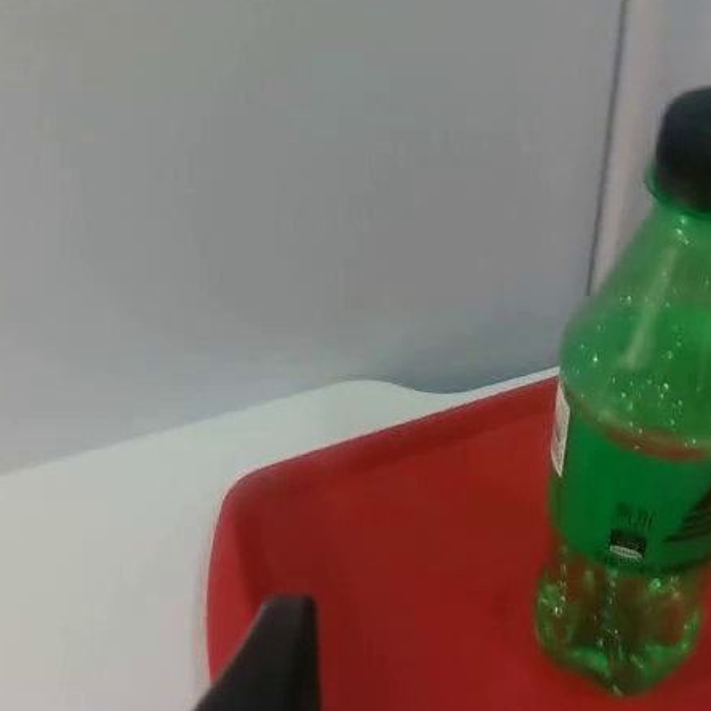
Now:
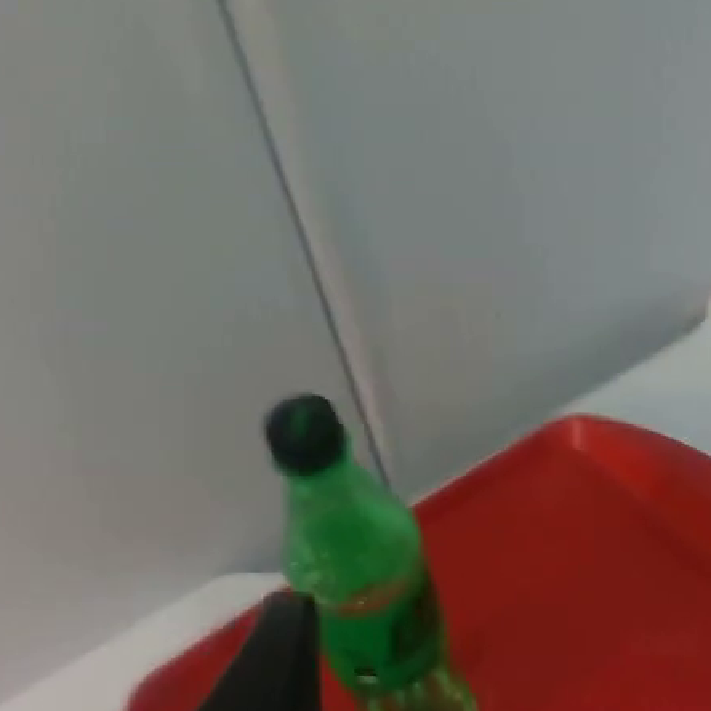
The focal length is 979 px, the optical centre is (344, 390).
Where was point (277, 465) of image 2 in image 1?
[661, 190]
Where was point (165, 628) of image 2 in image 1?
[285, 420]
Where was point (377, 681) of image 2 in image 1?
[637, 558]
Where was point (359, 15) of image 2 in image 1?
out of view
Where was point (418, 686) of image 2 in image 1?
[675, 580]
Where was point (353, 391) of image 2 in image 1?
[602, 186]
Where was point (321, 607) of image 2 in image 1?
[614, 436]
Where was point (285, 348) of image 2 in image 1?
[550, 95]
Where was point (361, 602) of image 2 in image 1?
[685, 444]
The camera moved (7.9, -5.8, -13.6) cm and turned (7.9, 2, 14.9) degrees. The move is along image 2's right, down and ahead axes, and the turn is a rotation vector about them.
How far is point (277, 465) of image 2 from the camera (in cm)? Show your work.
In image 1: (661, 190)
Lens distortion: small
Without the rotation = (661, 190) rotated by (-7.9, -2, -14.9) degrees = (574, 260)
Shift in x = 574 - 277 = 297 px
Pixels from centre = 574 - 344 = 230 px
Depth = (focal length * move right - pixels from centre * move ahead) / shift = (979 * 7.9 - 230 * (-13.6)) / 297 = (7734.1 - (-3128)) / 297 = 10862.1 / 297 = 36.6 cm
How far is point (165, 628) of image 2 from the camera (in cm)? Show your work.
In image 1: (285, 420)
Lens distortion: small
Without the rotation = (285, 420) rotated by (-7.9, -2, -14.9) degrees = (277, 574)
Shift in x = 277 - 165 = 112 px
Pixels from centre = 277 - 344 = -67 px
Depth = (focal length * move right - pixels from centre * move ahead) / shift = (979 * 7.9 - (-67) * (-13.6)) / 112 = (7734.1 - 911.2) / 112 = 6822.9 / 112 = 60.9 cm
